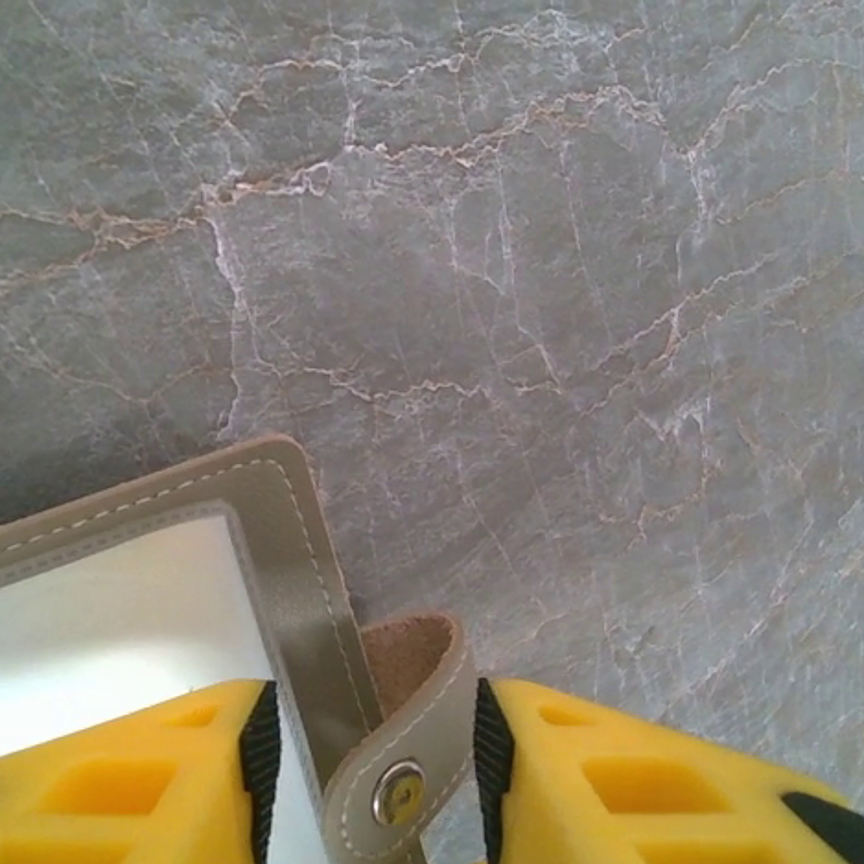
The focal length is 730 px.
Prompt: Distance, please: fingertips to the card holder at (94, 566). Measure in centimetres.
Response: 5.7 centimetres

